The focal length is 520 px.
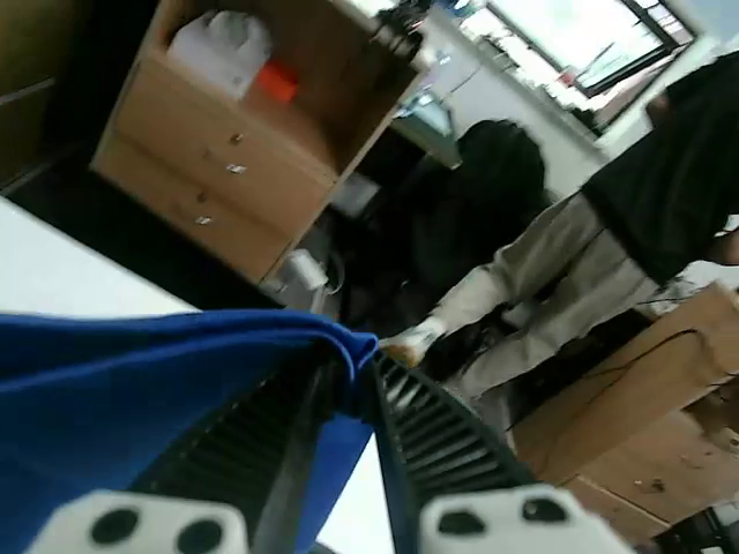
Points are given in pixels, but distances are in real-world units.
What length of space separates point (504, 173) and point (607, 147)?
988mm

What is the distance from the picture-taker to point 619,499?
174.9 cm

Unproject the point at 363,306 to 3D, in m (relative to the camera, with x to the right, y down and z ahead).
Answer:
(0.000, 0.151, 2.117)

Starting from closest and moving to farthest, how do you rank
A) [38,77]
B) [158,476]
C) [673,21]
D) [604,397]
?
[158,476] → [38,77] → [604,397] → [673,21]

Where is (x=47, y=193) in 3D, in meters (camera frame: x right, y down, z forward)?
(-0.868, -0.209, 1.451)

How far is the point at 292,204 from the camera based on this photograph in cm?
147.8

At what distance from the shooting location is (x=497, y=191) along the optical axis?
2.105 m

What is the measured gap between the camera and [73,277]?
0.513 meters

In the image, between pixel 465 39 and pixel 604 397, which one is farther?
pixel 465 39

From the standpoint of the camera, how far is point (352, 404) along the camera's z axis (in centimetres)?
12.8

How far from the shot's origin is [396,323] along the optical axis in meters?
2.062

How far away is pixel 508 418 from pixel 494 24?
6.020ft

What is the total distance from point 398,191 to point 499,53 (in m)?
1.005

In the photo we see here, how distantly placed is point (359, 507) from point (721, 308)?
142.7 centimetres

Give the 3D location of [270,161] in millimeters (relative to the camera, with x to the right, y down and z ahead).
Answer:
(-248, -290, 1407)

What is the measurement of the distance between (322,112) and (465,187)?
2.446 ft

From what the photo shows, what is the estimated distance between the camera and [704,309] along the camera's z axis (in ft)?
5.093

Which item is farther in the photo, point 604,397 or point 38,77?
point 604,397

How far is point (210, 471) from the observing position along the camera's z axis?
0.277ft

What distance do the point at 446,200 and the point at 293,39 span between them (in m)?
0.886

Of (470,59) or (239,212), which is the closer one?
(239,212)

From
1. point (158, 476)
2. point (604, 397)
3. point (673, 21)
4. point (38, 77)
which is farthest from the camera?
point (673, 21)

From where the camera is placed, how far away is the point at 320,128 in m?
1.581
